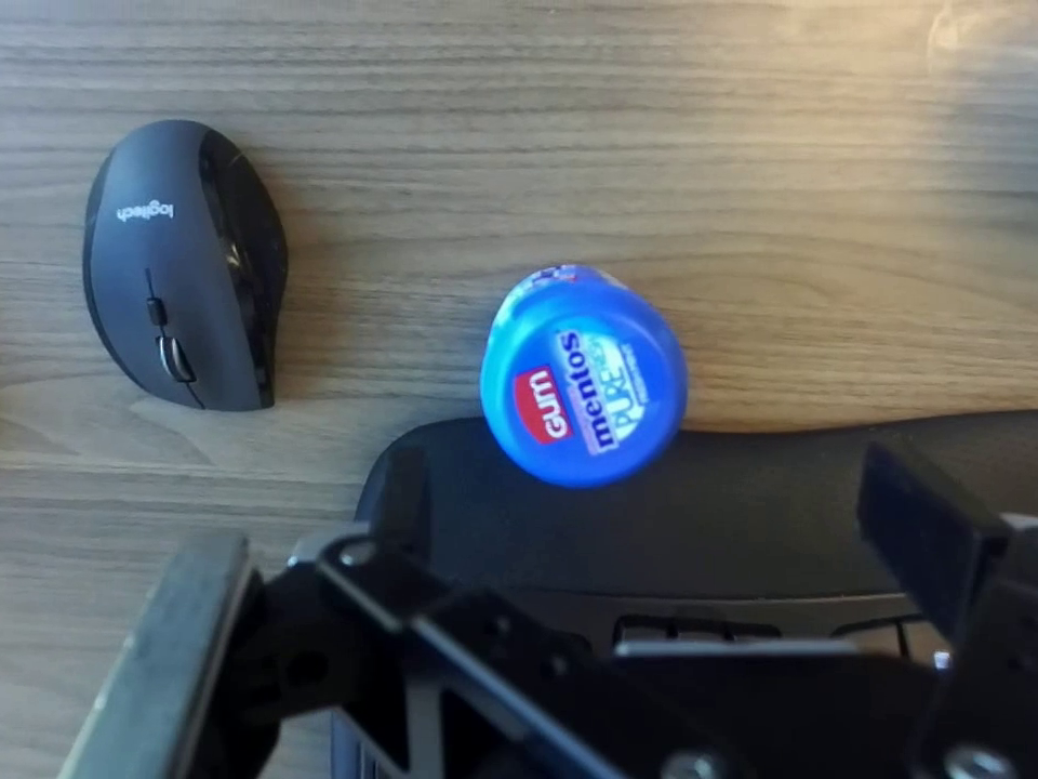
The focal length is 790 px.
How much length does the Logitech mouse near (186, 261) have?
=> The longest measurement of the Logitech mouse near (186, 261) is around 10.2 centimeters.
